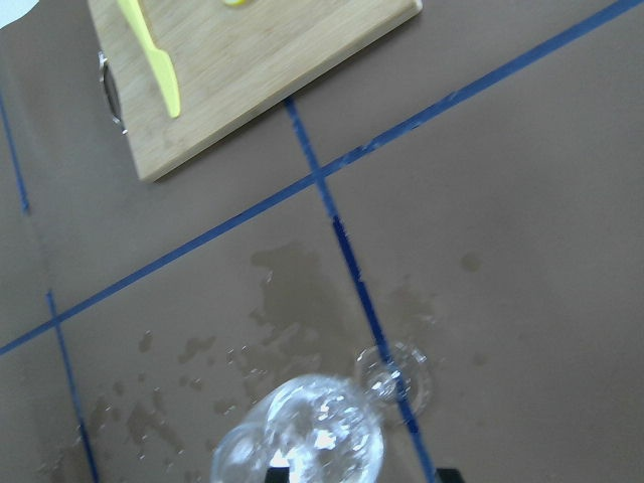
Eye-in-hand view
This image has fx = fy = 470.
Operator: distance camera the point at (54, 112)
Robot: 0.595 m
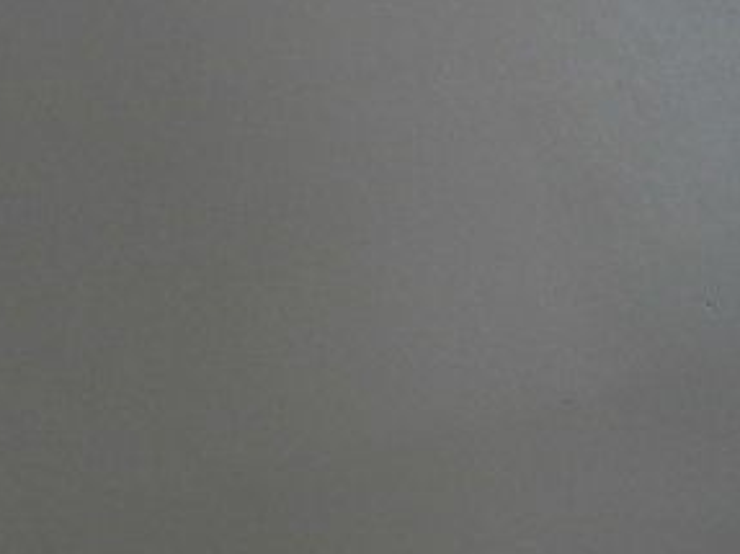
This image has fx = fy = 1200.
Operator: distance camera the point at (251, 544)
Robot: 0.389 m
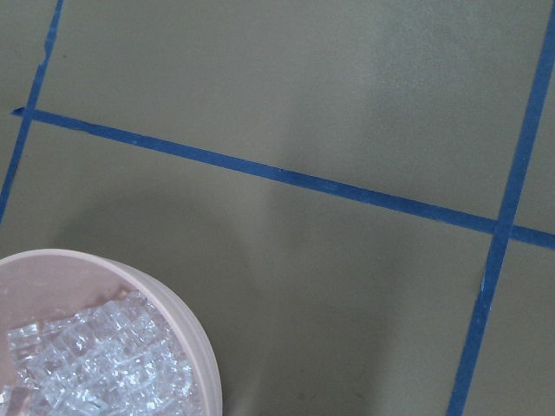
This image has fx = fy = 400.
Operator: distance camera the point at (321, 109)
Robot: 0.307 m
